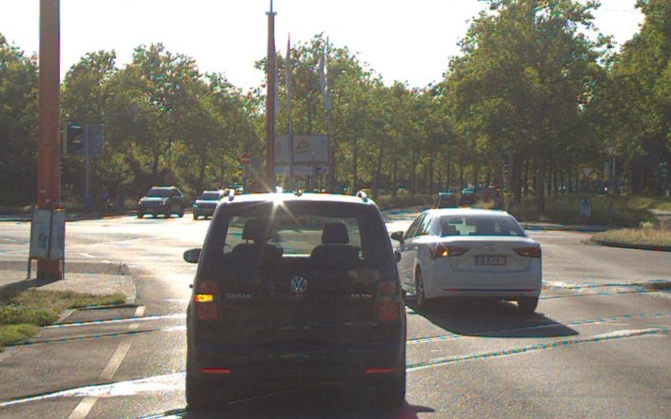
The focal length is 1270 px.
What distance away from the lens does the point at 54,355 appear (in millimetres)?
13401

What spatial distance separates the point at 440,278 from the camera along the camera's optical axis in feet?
58.5

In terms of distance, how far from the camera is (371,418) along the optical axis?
940 cm

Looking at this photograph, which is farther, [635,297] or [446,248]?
[635,297]

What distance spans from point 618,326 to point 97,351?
23.8ft

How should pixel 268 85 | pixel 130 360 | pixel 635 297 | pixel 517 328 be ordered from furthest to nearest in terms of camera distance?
pixel 268 85 > pixel 635 297 > pixel 517 328 > pixel 130 360

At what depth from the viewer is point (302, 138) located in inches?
2864

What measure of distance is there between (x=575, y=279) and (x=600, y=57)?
54719 millimetres

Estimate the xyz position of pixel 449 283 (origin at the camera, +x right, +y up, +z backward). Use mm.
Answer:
(1585, -979, -17699)

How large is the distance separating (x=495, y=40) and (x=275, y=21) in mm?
17233

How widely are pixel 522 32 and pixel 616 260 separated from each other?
49311mm

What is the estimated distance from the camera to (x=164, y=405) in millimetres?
10123

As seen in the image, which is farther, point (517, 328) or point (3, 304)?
point (3, 304)

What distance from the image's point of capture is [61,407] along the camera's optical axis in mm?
9959

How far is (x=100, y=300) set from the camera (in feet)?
66.2

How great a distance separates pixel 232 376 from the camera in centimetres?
906

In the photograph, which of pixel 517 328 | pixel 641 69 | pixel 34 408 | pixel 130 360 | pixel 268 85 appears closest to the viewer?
pixel 34 408

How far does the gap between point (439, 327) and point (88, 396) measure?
722cm

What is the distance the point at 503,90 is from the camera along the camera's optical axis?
3061 inches

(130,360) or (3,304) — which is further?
(3,304)

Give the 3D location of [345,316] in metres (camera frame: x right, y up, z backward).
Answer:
(0.07, -0.72, -9.10)

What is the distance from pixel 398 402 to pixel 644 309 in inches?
440

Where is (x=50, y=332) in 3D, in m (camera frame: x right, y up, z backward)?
(-3.45, -1.42, -15.63)
